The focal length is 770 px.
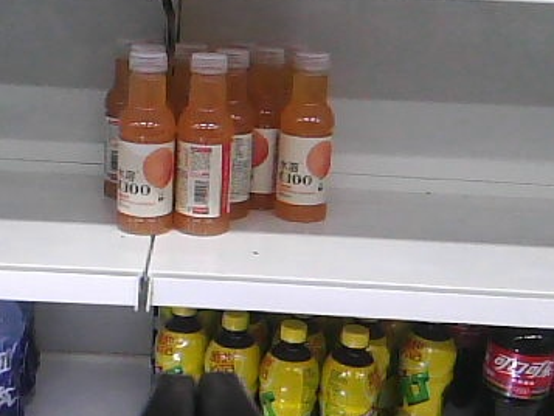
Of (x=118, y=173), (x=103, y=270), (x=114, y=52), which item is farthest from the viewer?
(x=114, y=52)

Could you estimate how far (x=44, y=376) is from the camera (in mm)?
1081

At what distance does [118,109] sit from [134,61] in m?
0.129

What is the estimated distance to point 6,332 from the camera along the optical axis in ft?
3.005

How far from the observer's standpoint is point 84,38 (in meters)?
1.001

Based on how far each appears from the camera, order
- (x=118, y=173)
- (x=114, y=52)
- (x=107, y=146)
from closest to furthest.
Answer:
(x=118, y=173), (x=107, y=146), (x=114, y=52)

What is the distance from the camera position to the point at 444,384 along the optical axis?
38.00 inches

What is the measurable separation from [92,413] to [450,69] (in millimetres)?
662

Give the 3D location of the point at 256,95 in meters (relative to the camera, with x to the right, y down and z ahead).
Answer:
(-0.025, -0.134, 0.927)

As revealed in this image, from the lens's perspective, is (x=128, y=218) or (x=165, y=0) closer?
(x=128, y=218)

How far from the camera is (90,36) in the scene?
1001mm

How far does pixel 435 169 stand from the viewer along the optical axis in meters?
1.087

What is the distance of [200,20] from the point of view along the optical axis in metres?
1.013

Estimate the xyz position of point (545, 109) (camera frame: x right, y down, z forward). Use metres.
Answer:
(0.350, -0.129, 1.072)

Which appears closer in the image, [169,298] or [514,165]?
[169,298]

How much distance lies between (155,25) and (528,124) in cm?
51.2

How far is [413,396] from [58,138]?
574 millimetres

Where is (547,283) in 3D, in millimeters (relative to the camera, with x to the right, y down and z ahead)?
(268, 76, 806)

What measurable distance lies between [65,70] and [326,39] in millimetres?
347

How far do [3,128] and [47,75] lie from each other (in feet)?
0.314

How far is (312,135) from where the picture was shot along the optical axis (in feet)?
2.941

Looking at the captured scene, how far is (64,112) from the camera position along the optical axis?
1028 mm

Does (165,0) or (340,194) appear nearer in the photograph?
(165,0)
